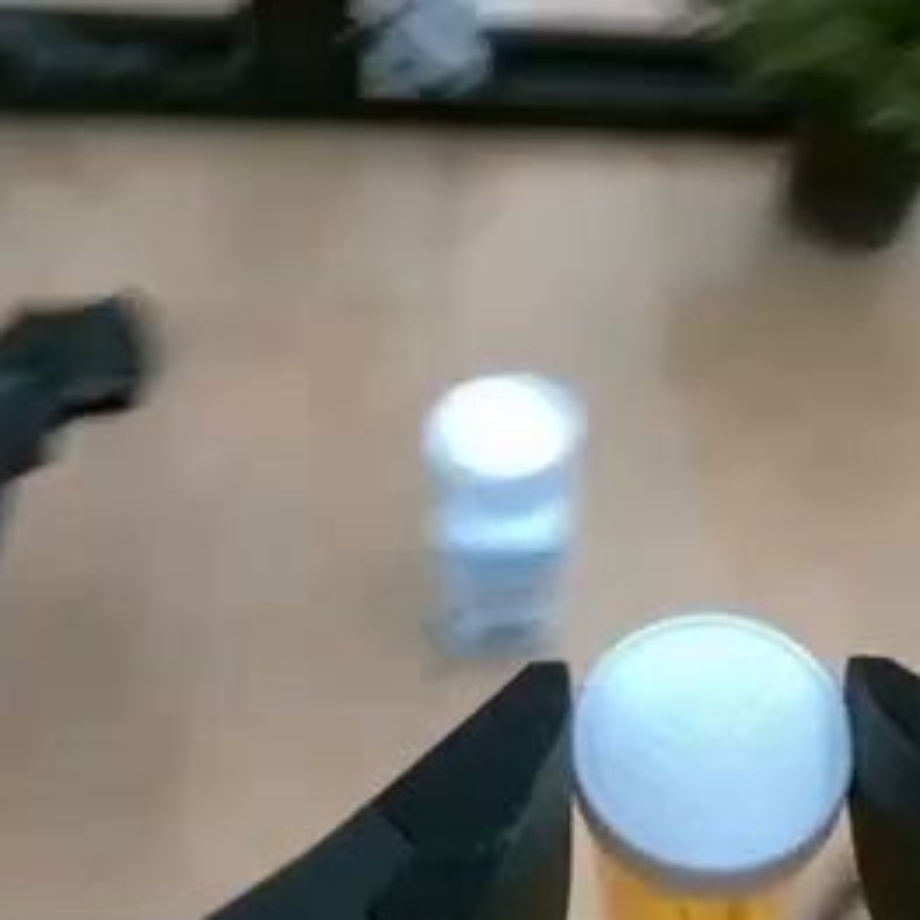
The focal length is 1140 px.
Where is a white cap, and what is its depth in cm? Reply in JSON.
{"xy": [708, 718], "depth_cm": 10.3}
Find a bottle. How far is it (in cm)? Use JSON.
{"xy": [505, 418], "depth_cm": 31.8}
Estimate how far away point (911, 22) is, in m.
0.392
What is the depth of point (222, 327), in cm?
44.9
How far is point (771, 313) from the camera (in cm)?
48.6
